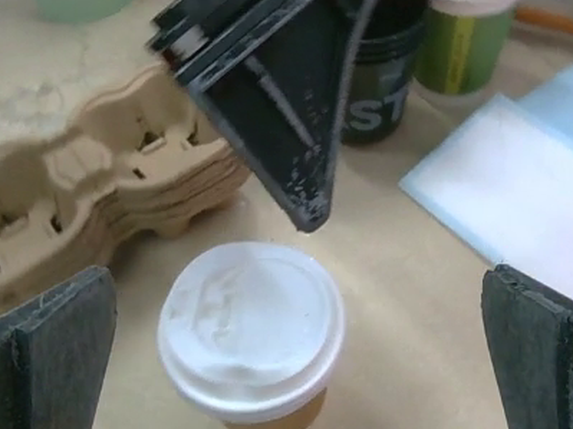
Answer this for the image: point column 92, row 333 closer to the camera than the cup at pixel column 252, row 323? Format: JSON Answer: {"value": true}
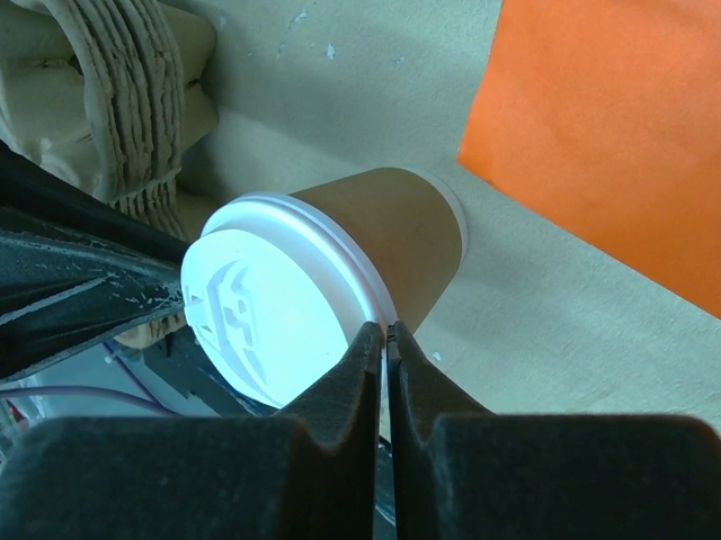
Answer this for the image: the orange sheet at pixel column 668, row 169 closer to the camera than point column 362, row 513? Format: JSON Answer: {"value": false}
